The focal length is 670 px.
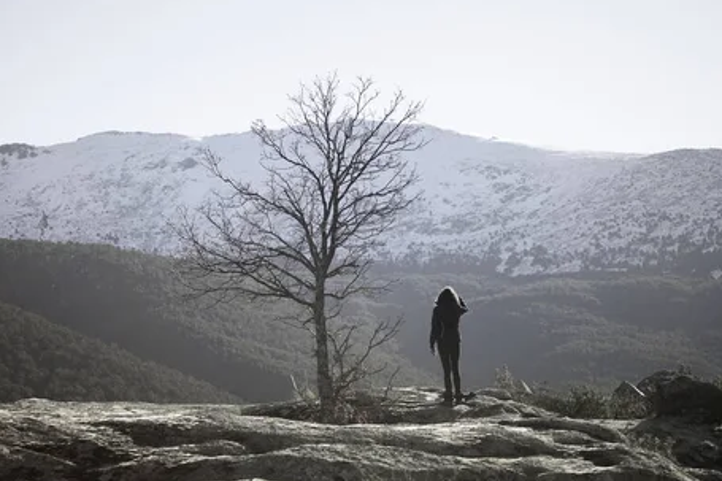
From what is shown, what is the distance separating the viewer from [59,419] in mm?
6984

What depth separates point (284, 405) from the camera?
14253 millimetres

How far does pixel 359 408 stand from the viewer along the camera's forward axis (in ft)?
47.1

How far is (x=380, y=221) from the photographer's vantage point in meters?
18.5

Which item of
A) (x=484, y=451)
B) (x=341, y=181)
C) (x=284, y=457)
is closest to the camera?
(x=284, y=457)

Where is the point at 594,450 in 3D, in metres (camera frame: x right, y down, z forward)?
(2.50, 2.25, 7.43)

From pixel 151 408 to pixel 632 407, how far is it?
14857 mm

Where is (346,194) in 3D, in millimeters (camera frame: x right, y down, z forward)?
(-395, -1237, 17884)

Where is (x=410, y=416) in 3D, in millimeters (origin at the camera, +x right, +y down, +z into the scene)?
(975, 3539, 13642)

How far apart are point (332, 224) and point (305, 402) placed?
4.79 meters

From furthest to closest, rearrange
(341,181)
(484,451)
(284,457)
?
1. (341,181)
2. (484,451)
3. (284,457)

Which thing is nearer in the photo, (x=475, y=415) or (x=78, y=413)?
(x=78, y=413)

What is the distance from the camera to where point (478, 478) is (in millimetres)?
6347

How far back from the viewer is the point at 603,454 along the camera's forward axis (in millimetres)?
7229

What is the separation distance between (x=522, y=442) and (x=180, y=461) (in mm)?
3831

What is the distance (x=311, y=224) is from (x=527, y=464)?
37.6 feet

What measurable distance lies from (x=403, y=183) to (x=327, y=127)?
2645 mm

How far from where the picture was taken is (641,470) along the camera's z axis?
6.50m

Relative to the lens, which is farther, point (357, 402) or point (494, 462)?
point (357, 402)

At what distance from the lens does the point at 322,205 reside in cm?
1747

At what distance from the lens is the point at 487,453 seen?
730 cm

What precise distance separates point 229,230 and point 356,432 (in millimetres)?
12032

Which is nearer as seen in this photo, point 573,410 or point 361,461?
point 361,461
